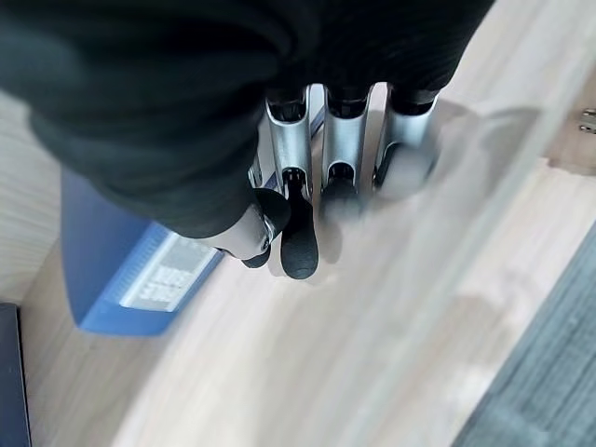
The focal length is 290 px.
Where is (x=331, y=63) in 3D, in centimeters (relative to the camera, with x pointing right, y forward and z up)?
(1.1, 6.9, 4.0)

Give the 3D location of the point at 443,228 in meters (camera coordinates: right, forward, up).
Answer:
(0.063, 0.117, 0.002)

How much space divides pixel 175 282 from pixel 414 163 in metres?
0.140

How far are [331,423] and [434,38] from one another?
0.426ft

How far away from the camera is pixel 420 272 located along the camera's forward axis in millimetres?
117

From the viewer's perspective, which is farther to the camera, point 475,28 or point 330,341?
point 330,341

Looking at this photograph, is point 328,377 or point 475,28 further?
point 328,377

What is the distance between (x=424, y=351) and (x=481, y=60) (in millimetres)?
126

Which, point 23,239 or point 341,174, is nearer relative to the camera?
point 341,174

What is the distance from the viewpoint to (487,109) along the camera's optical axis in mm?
120

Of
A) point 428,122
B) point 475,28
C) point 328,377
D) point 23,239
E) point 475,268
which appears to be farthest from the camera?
point 23,239

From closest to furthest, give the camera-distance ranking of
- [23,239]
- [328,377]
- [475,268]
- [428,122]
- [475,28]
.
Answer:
[475,28], [428,122], [328,377], [475,268], [23,239]

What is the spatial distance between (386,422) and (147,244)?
0.134m

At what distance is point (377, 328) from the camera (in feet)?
0.395

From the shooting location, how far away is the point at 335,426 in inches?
4.60

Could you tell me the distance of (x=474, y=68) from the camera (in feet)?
0.425

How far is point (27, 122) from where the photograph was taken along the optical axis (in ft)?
0.856

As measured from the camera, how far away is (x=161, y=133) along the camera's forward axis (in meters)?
0.050

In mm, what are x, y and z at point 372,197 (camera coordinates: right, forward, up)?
(41, 138, 17)

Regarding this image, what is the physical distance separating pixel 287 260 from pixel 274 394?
0.222 ft

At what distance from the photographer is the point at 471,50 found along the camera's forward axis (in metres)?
0.133

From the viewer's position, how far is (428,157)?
4.38 inches

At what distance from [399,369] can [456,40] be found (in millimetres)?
105
